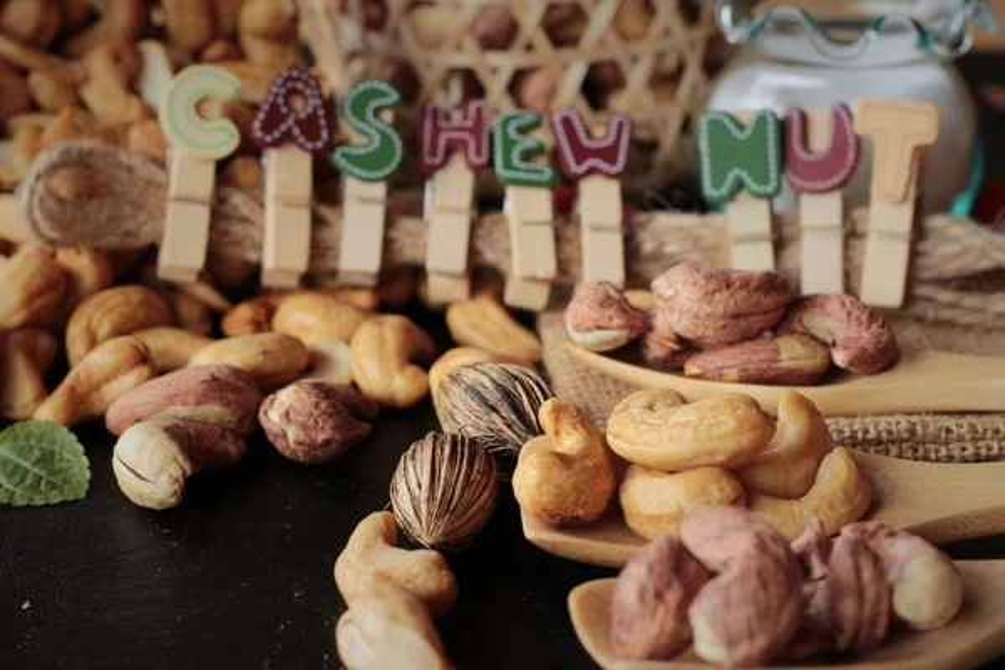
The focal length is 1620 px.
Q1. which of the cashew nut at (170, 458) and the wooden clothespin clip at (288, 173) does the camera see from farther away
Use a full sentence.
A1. Comparing the cashew nut at (170, 458) with the wooden clothespin clip at (288, 173), the object at greater depth is the wooden clothespin clip.

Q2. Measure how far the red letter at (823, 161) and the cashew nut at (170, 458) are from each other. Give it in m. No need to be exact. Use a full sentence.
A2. As the crow flies, the red letter at (823, 161) to the cashew nut at (170, 458) is 0.16 meters.

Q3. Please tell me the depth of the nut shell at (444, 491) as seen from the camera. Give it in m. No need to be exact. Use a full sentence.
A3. Relative to the camera, the nut shell at (444, 491) sits at a depth of 0.27 meters.

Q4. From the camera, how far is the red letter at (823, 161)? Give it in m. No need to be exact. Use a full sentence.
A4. From where the picture was taken, the red letter at (823, 161) is about 0.35 meters away.

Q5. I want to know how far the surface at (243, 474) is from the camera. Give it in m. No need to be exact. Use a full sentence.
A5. The z-distance from the camera to the surface at (243, 474) is 0.31 meters.

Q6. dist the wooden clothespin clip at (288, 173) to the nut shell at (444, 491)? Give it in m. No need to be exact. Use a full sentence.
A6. The straight-line distance between the wooden clothespin clip at (288, 173) and the nut shell at (444, 491) is 0.11 meters.

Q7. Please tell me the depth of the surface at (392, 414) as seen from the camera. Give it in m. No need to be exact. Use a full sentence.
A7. The surface at (392, 414) lies at roughly 0.33 meters from the camera.

